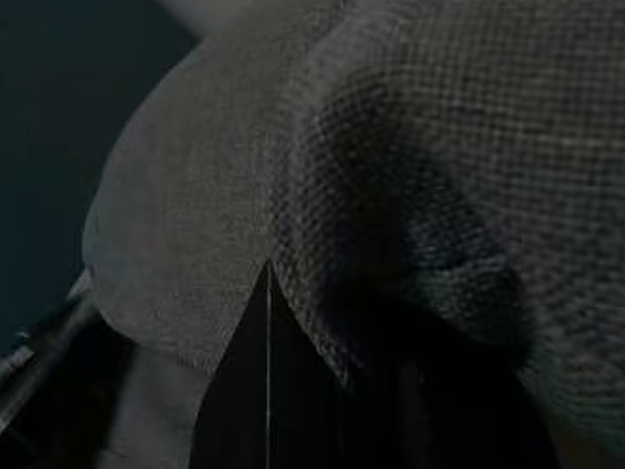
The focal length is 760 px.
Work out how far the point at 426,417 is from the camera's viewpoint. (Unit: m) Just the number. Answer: 0.070
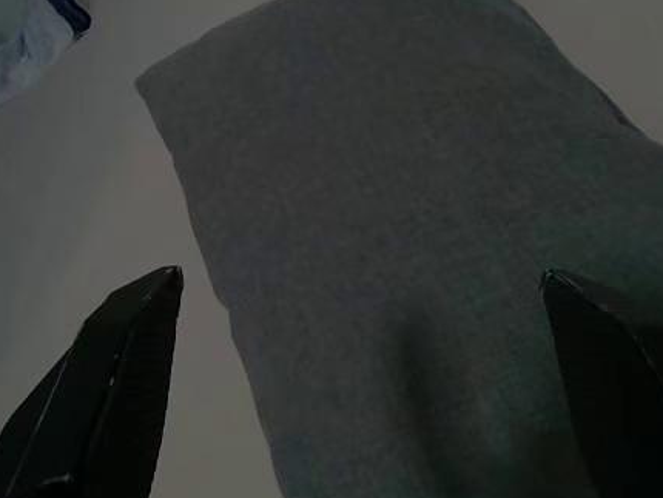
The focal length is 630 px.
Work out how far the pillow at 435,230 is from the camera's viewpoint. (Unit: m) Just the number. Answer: 0.226
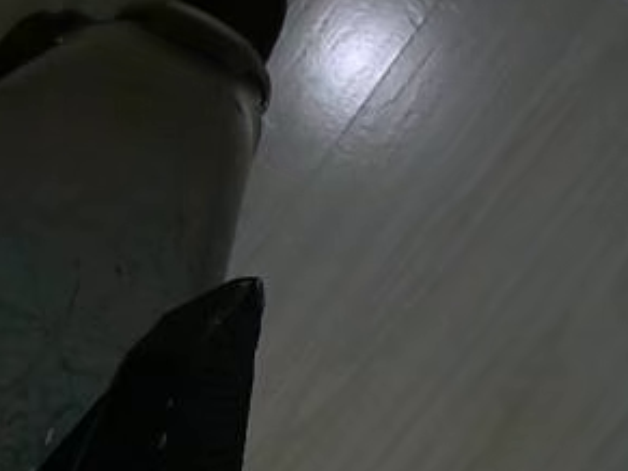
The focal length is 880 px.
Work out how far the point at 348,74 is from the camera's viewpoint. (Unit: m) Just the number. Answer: 0.606
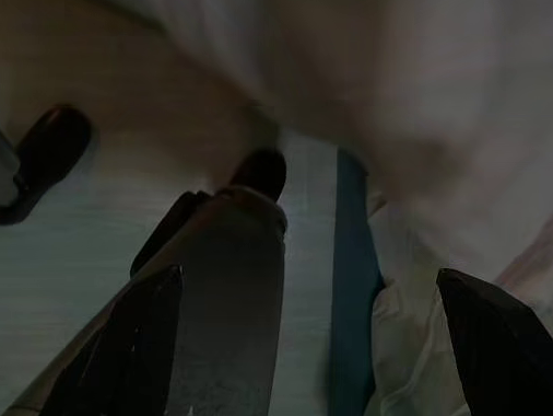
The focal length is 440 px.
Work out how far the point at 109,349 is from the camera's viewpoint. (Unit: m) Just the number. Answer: 0.077
